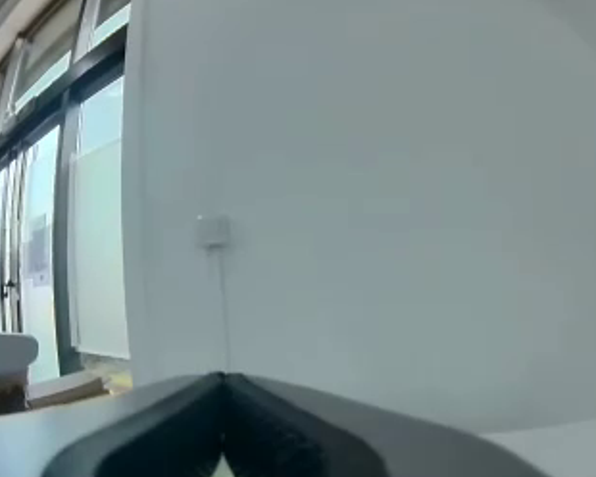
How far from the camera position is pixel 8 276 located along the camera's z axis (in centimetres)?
161.1

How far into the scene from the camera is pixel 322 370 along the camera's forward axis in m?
0.679

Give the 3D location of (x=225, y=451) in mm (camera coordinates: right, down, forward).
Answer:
(-25, 86, 99)

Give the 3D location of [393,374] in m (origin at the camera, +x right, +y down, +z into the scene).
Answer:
(0.223, 0.303, 0.633)

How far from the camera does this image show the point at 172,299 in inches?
32.22

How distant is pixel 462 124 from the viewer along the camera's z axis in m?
0.641

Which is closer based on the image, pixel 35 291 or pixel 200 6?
pixel 200 6

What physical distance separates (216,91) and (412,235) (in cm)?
71.6

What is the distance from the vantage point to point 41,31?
2.281m

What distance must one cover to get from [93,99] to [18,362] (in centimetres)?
220.5

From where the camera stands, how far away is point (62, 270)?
140.9 cm

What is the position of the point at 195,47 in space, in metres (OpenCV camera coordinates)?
(-0.348, -0.707, 0.891)

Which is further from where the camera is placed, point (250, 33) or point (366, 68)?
point (250, 33)

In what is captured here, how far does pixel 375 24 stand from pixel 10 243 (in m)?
2.811

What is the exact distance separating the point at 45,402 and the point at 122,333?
70.2 cm

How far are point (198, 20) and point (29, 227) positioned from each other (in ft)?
6.552

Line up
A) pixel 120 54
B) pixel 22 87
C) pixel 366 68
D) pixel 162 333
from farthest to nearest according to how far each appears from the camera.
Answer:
pixel 22 87 → pixel 120 54 → pixel 162 333 → pixel 366 68

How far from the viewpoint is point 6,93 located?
218.2cm

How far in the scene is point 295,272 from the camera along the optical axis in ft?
2.376

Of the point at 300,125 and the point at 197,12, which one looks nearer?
the point at 300,125

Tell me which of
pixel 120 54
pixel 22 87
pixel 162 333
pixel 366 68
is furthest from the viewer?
pixel 22 87

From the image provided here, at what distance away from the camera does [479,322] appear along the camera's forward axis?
0.596 meters

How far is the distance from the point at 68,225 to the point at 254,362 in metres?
1.590
